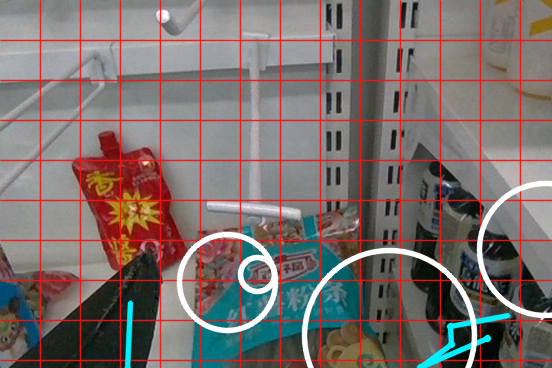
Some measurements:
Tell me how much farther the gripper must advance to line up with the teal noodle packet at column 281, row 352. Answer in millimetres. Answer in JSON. {"estimate_mm": 224}
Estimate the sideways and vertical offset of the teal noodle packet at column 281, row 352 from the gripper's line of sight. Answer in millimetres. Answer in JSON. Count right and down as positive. {"right_mm": -40, "down_mm": 302}
